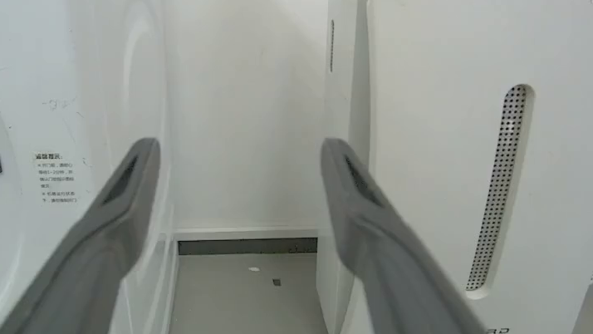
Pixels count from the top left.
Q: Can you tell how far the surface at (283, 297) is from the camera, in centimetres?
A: I'd say 90 centimetres.
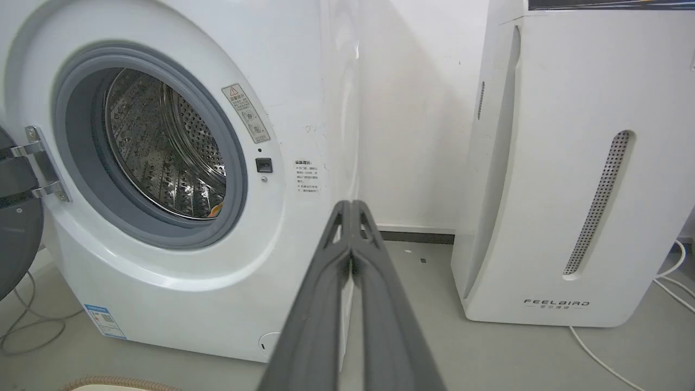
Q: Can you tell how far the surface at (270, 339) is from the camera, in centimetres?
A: I'd say 53 centimetres.
